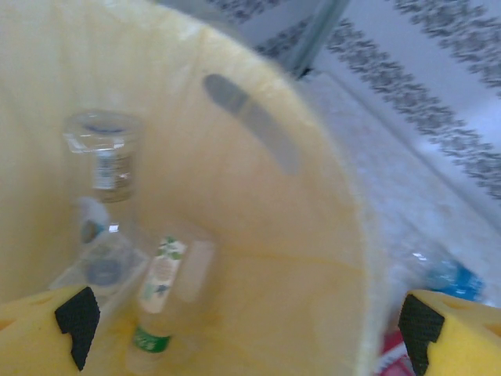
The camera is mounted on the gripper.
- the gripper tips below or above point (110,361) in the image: above
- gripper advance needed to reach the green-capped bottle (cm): 15.9
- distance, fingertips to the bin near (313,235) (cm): 10.3
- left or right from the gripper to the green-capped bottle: left
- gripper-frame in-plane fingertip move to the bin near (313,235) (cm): right by 4.0 and down by 3.5
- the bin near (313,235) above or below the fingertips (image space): above
